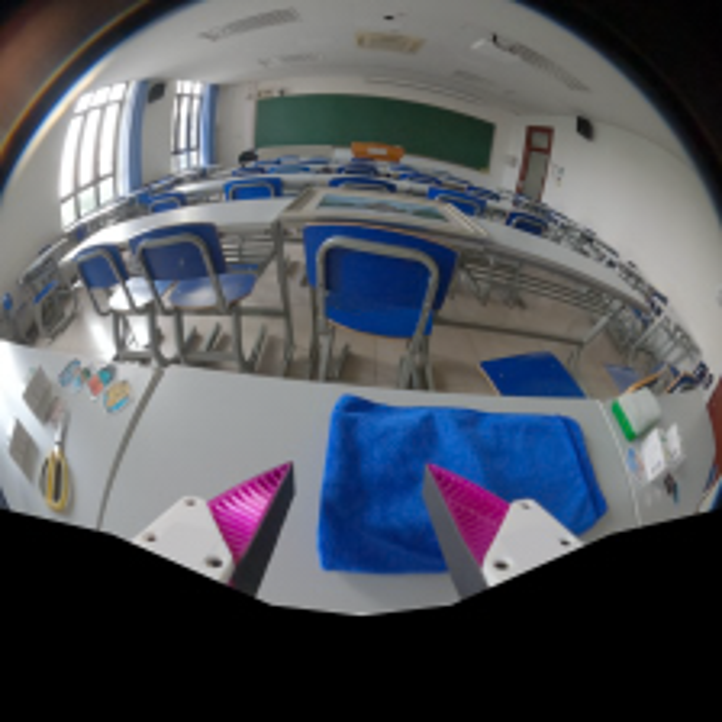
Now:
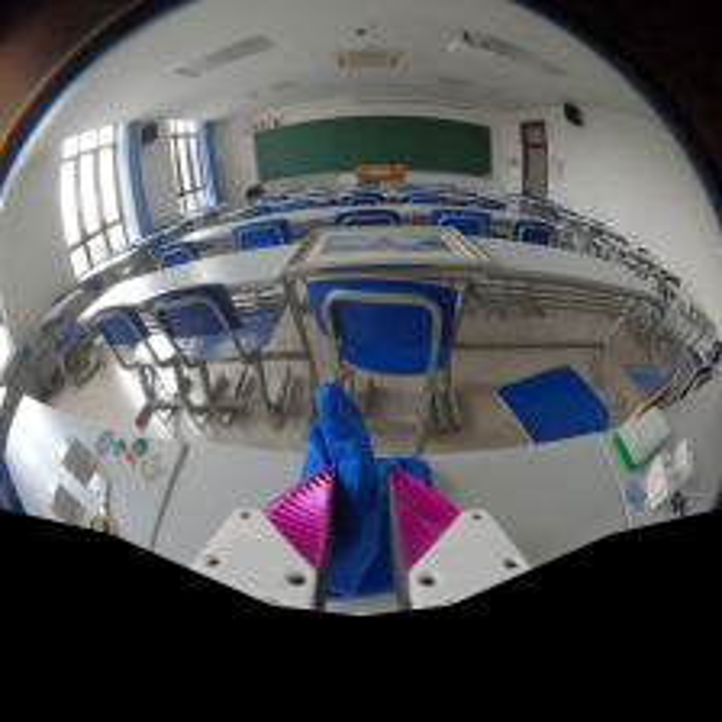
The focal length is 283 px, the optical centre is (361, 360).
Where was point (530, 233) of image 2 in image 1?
[523, 225]
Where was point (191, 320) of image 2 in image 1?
[175, 261]
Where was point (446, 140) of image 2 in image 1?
[448, 129]
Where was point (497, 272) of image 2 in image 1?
[493, 247]
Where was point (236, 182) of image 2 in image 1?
[231, 145]
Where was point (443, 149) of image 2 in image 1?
[443, 138]
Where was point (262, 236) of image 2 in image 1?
[254, 192]
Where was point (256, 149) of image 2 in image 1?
[256, 116]
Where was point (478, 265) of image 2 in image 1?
[475, 237]
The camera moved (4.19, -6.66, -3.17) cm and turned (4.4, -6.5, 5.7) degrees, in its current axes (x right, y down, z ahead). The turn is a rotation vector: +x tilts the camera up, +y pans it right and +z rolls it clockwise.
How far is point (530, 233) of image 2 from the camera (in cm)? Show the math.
Same point in image 1: (523, 225)
Lens distortion: too large to triangulate
Depth by eye ≈ 143.9 cm
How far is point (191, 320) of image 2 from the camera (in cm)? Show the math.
Same point in image 1: (175, 261)
Lens distortion: too large to triangulate
Depth by eye ≈ 84.9 cm
